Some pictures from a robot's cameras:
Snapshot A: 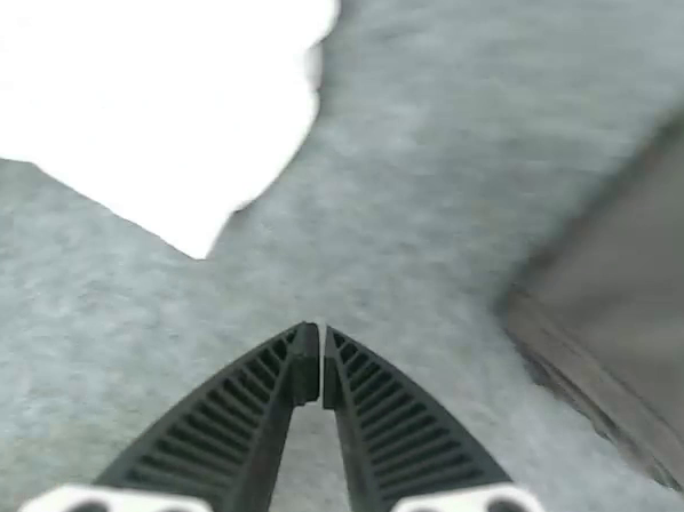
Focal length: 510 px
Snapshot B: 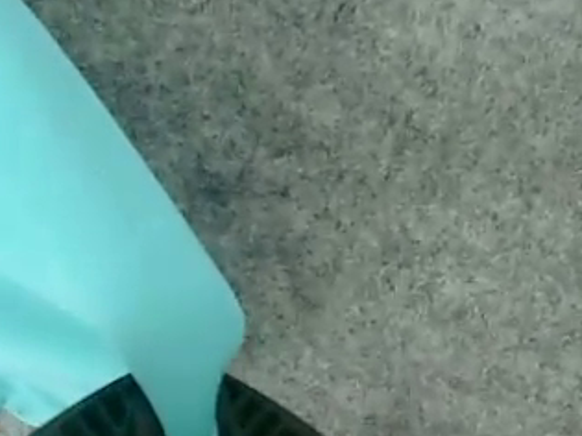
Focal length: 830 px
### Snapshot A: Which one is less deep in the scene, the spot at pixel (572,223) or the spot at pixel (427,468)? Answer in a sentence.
Between the spot at pixel (427,468) and the spot at pixel (572,223), the nearer to the camera turns out to be the spot at pixel (427,468).

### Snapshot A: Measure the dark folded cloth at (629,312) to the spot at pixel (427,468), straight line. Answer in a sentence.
The vector from the dark folded cloth at (629,312) to the spot at pixel (427,468) has a length of 21.9 cm.

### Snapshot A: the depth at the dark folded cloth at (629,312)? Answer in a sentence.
The dark folded cloth at (629,312) has a depth from the camera of 25.9 cm.

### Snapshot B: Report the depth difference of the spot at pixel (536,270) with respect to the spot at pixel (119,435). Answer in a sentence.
With the spot at pixel (119,435) set to zero depth, the spot at pixel (536,270) sits at 11.6 cm.

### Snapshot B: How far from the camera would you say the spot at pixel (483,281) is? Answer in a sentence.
The distance between the lens and the spot at pixel (483,281) is 22.9 cm.

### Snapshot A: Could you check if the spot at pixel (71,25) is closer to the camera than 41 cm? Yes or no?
yes

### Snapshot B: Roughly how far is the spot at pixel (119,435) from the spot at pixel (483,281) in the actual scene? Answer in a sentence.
The distance from the spot at pixel (119,435) to the spot at pixel (483,281) is 13.8 cm.

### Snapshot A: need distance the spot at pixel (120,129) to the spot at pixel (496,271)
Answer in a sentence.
The actual distance between the spot at pixel (120,129) and the spot at pixel (496,271) is close to 19.4 cm.

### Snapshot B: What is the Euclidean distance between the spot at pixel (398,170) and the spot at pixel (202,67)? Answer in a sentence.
The segment joining the spot at pixel (398,170) and the spot at pixel (202,67) has a length of 5.7 cm.

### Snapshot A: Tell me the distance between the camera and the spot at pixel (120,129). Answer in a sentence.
Relative to the camera, the spot at pixel (120,129) sits at a depth of 23.7 cm.

